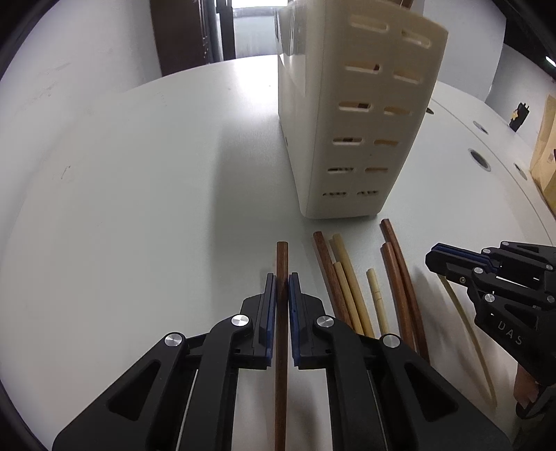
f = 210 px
> Which one is farther, camera-wise: the spot at pixel (394, 297) or the spot at pixel (279, 205)?
The spot at pixel (279, 205).
> Which of the spot at pixel (175, 301) or the spot at pixel (428, 129) is the shorter distance from the camera?
The spot at pixel (175, 301).
> the depth at the spot at pixel (323, 280)?
14.4 centimeters.
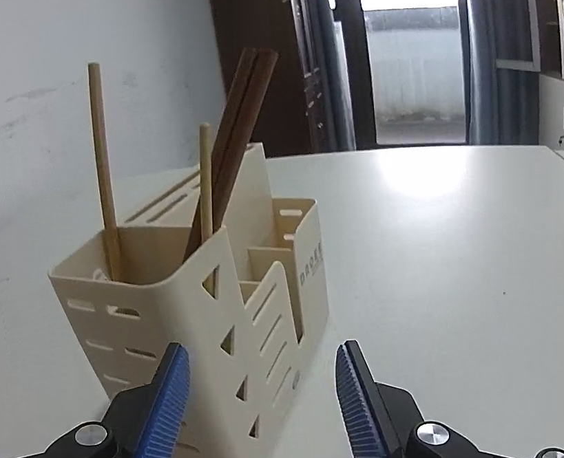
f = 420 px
> Which one is farther, camera-wise: the spot at pixel (57, 218) or the spot at pixel (326, 336)?
The spot at pixel (57, 218).
> Which of the spot at pixel (222, 271) or the spot at pixel (461, 66) is the shorter distance from the camera?
The spot at pixel (222, 271).
> the depth at the spot at pixel (467, 45)?
265.7 centimeters.
